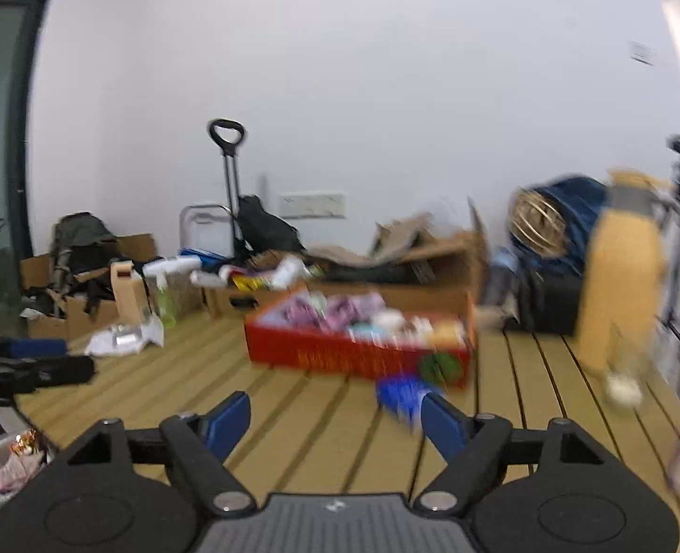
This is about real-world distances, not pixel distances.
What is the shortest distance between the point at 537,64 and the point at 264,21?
3.365ft

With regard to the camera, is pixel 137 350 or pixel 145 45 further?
pixel 145 45

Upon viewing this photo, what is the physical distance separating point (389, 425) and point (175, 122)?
5.052 feet

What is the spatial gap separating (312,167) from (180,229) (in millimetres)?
668

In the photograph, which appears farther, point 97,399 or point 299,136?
point 299,136

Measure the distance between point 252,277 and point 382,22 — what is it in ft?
3.29

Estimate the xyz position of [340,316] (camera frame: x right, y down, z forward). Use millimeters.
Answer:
(1, 66, 578)

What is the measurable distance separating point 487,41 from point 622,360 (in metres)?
1.08

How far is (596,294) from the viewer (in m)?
0.42

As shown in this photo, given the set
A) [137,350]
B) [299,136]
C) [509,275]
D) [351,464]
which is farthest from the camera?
[299,136]

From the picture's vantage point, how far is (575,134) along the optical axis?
896 mm

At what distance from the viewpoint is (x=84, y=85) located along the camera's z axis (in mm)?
1405

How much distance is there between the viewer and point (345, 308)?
1.942ft

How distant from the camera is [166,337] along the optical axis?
2.095 ft

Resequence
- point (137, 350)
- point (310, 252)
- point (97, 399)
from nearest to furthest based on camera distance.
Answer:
point (97, 399), point (137, 350), point (310, 252)

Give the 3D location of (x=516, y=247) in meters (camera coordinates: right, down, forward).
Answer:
(0.520, -0.095, 0.948)

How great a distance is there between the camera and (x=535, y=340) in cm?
55.7

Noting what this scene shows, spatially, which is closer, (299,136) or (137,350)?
(137,350)

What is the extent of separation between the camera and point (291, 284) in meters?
0.70

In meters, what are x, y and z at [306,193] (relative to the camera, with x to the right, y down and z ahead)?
(-0.121, -0.304, 1.258)

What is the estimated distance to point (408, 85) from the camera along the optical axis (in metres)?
1.05

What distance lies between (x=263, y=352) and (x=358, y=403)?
16.9cm

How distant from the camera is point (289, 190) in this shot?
1276 millimetres
